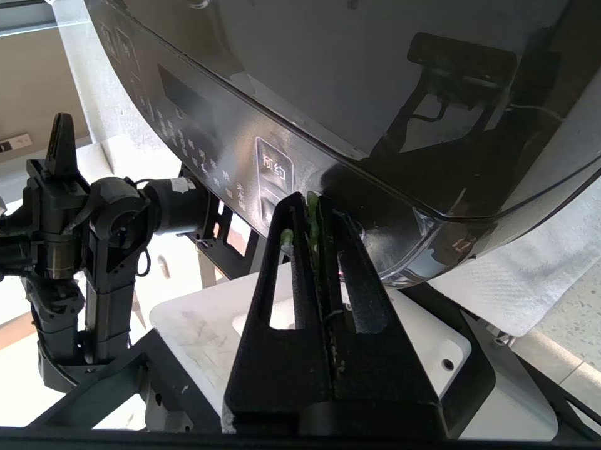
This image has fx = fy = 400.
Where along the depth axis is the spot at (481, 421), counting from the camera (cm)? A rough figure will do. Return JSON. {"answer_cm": 35}
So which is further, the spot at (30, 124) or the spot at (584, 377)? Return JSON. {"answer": "spot at (30, 124)"}
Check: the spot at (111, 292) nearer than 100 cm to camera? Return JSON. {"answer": true}
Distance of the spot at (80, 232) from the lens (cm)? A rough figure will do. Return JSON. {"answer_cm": 49}
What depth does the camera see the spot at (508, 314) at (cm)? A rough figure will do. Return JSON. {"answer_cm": 33}
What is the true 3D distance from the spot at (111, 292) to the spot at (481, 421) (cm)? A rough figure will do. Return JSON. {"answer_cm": 46}
